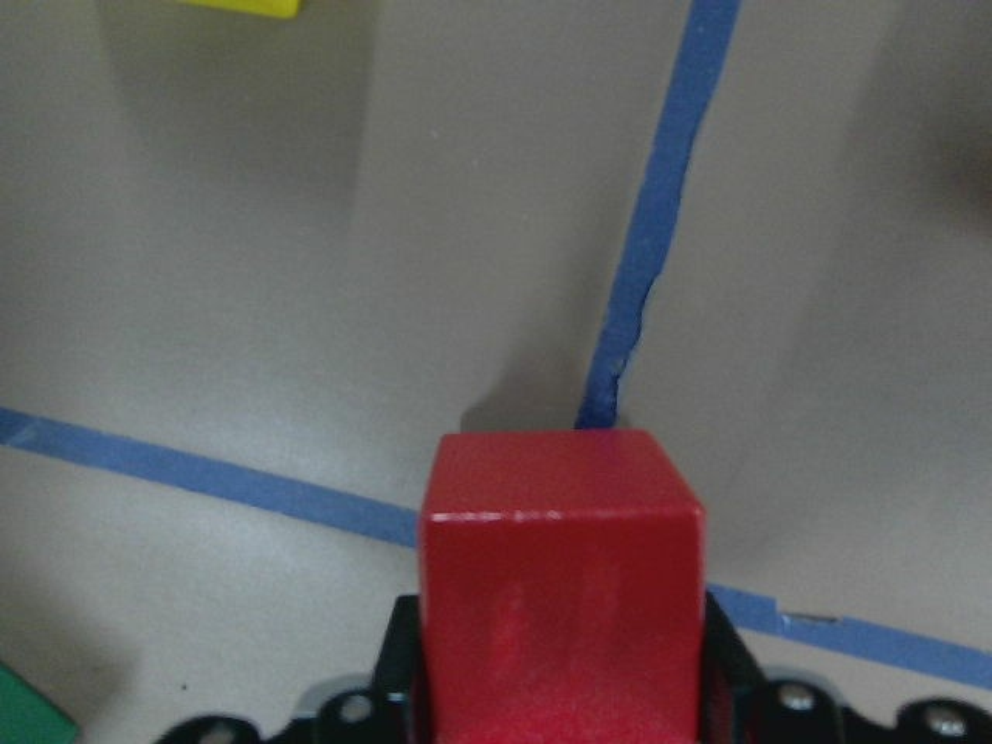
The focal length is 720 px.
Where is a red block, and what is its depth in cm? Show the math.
Pixel: (563, 535)
Opposite edges: (422, 587), (702, 587)
Span in pixels = 702 − 422 = 280 px
Real span ≈ 4.9 cm
Distance = focal length × real span ÷ span in pixels = 720 × 4.9 ÷ 280 = 12.6 cm
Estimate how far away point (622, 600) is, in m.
0.13
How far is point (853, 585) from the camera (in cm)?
17.5
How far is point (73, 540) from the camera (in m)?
0.19
